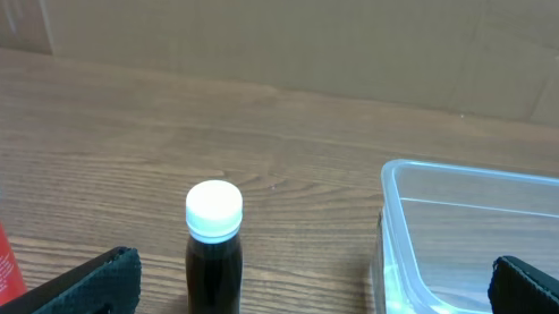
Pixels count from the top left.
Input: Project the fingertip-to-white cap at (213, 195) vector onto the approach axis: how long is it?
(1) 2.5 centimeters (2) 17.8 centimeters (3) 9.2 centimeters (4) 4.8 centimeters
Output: 3
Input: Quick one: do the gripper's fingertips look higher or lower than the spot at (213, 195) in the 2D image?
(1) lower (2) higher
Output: 1
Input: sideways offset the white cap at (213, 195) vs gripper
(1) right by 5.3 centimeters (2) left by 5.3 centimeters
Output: 2
